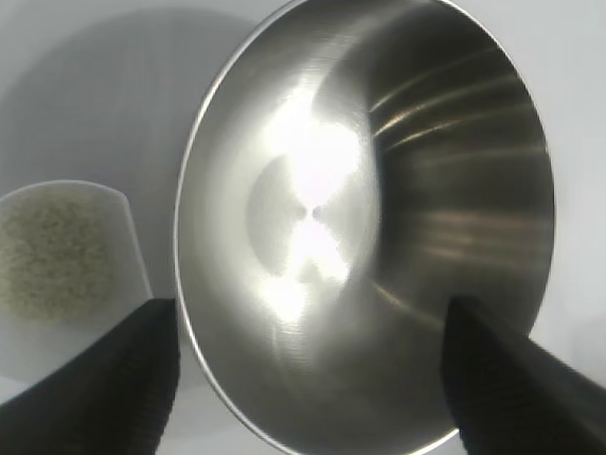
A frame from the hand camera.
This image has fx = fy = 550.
Comparing point (284, 188) with point (494, 378), the object at greater depth is point (284, 188).
Comparing point (125, 211) and point (164, 408), the more distant object is point (125, 211).
Point (103, 381) appears at a camera distance of 3.4 in.
The range from the camera to point (308, 176) is 11.8 in.
Along the camera's viewing axis, point (136, 345) is 3.9 in out.
The distance separating point (103, 381) and point (284, 188) is roughly 8.5 in.
The direct distance between point (136, 345) and point (125, 211) works out to 7.3 in.
